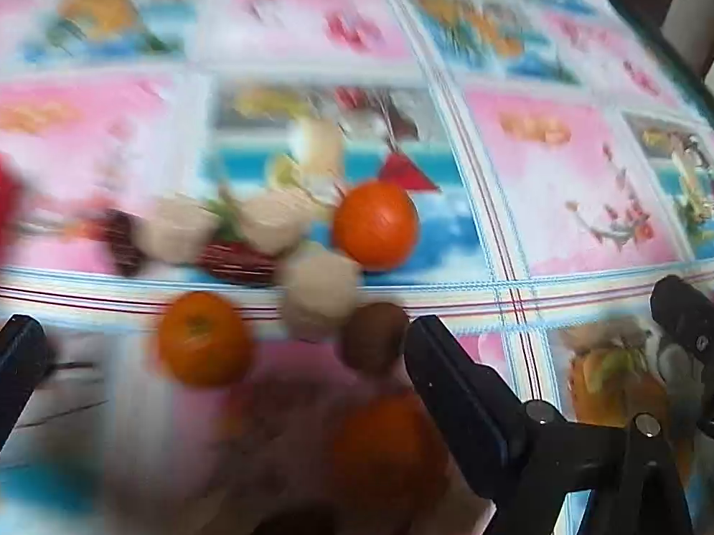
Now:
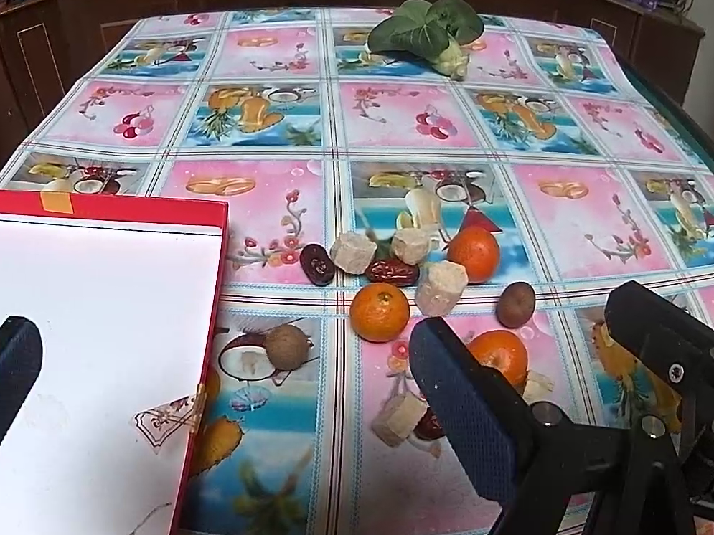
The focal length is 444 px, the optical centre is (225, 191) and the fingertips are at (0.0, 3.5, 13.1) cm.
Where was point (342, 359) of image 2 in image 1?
[141, 409]
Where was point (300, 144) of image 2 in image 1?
[154, 56]
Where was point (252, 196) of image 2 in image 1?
[67, 132]
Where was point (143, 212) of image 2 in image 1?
out of view
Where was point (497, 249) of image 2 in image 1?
[416, 224]
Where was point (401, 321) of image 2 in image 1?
[235, 359]
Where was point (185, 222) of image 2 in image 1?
out of view
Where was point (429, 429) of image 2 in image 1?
out of view
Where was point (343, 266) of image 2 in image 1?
[155, 253]
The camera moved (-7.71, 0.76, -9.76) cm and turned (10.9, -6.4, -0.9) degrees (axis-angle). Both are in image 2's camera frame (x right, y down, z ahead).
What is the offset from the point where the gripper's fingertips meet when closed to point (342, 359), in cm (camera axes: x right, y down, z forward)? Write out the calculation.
Same point in image 1: (141, 409)
Lens distortion: too large to triangulate
Depth ≈ 21.7 cm
Right of the camera ≈ 6.2 cm
Down from the camera ≈ 8.9 cm
From the fingertips = (right, down, depth) - fingertips = (6.2, 8.9, 21.7) - (0.0, 3.5, 13.1) = (6.2, 5.4, 8.6) cm
Would closing now pinch that exact spot? no
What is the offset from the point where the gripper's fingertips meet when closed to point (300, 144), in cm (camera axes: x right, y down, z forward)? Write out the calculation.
Same point in image 1: (154, 56)
Lens distortion: small
With the camera's turn undone = (154, 56) rotated by (-10.9, 6.4, 0.9) degrees = (207, 145)
Parallax in x = 207 - 300 = -93 px
Pixels from centre = 207 - 225 = -18 px
Depth = (focal length · move right - pixels from centre · move ahead) / parallax = (444 · (-7.71) - (-18) · (-9.76)) / (-93) = (-3423.24 - 175.68) / (-93) = -3598.92 / (-93) = 38.7 cm
Right of the camera = (x - centre x) · depth / focal length = (300 - 225) · 38.7 / 444 = 6.5 cm
Down from the camera = (y - centre y) · depth / focal length = (144 - 191) · 38.7 / 444 = -4.1 cm
From the fingertips = (right, down, depth) - fingertips = (6.5, -4.1, 38.7) - (0.0, 3.5, 13.1) = (6.5, -7.6, 25.6) cm
Would closing now pinch that exact spot? no
